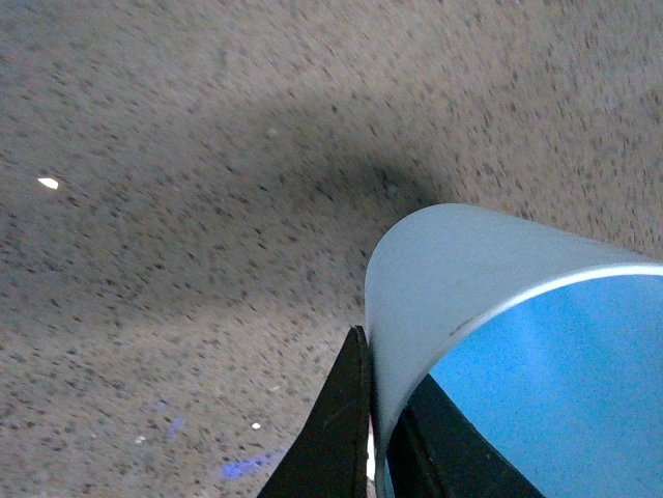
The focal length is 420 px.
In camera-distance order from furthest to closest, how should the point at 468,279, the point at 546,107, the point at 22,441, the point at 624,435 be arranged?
the point at 546,107 > the point at 22,441 > the point at 624,435 > the point at 468,279

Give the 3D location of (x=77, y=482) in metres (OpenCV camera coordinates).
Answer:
(-0.089, 0.080, 0.144)

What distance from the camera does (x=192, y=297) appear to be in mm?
153

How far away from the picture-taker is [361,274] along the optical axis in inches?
6.45

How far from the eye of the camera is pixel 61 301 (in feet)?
0.474

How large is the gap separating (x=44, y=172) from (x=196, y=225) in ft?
0.180

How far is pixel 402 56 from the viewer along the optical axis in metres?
0.169

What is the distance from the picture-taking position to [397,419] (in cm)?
7.0

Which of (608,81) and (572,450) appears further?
(608,81)

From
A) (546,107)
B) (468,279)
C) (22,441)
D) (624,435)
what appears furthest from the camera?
(546,107)

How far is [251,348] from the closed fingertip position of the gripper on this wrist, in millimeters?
68

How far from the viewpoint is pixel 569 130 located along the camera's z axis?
18.3 cm

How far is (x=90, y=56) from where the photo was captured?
148mm

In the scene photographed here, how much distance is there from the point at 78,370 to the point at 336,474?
0.412 feet

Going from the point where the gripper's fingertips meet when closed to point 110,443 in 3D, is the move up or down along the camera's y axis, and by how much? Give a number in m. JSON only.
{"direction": "down", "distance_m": 0.046}

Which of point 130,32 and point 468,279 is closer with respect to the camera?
point 468,279

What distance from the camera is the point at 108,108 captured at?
0.488 ft

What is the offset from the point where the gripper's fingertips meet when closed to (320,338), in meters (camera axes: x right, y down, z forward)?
(-0.013, 0.011, 0.059)

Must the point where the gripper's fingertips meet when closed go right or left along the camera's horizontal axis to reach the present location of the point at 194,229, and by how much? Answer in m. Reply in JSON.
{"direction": "left", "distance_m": 0.060}

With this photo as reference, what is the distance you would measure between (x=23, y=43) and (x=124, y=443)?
0.146 m

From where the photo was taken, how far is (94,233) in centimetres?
14.7

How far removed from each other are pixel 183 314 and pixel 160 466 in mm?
55

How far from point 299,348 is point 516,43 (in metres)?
0.160

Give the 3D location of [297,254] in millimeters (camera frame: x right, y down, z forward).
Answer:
(-13, 0, 160)

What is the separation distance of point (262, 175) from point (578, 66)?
151 millimetres

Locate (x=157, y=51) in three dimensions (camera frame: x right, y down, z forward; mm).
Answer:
(-64, -76, 152)

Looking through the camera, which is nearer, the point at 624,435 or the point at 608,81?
the point at 624,435
